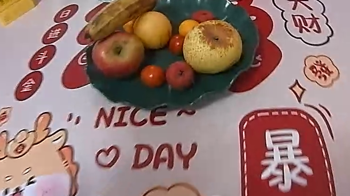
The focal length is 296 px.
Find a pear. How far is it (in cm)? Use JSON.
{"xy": [212, 48], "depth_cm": 32.1}
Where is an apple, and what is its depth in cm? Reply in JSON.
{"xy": [118, 55], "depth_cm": 36.1}
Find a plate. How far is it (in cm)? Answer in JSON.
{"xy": [153, 99], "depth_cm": 35.3}
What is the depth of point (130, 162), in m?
0.327
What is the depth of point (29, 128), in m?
0.398
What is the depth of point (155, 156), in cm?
32.3
